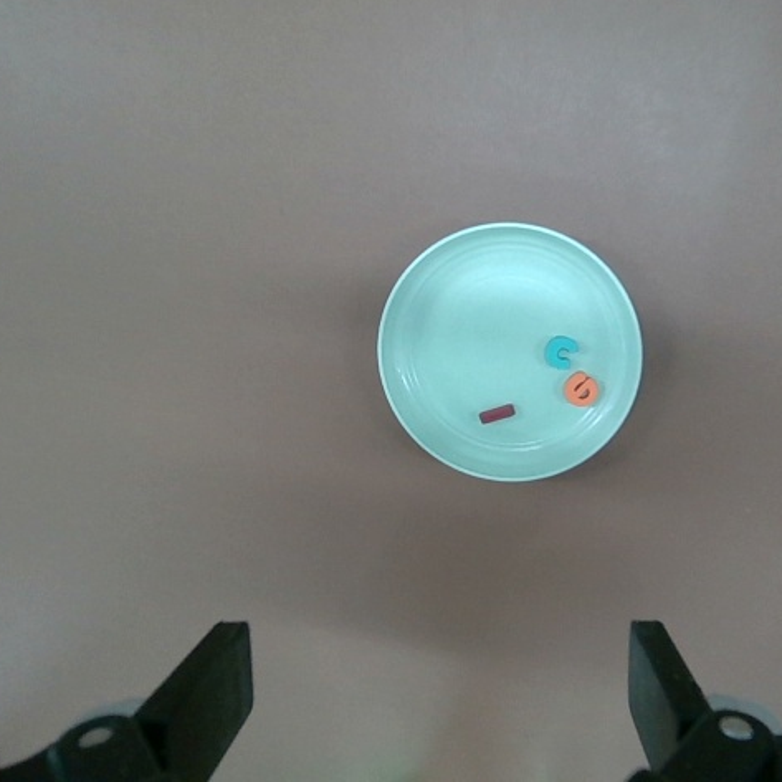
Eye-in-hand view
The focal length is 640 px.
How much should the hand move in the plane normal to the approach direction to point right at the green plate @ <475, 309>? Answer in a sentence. In gripper coordinates, pointing the fingers straight at the green plate @ <475, 309> calls for a shift of 4 mm to the right and 96 mm up.
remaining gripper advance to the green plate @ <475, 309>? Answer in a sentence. Measured along the approach axis, the fingertips are short of the green plate @ <475, 309> by 338 mm.
